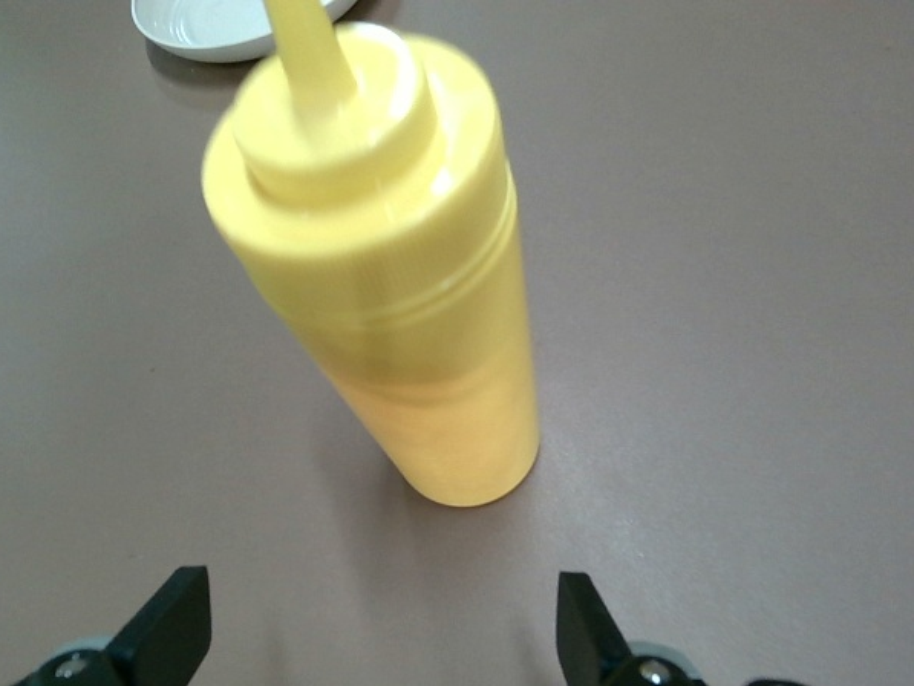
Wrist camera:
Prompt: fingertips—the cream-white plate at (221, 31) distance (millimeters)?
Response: 431

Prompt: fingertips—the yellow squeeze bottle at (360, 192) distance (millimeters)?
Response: 110

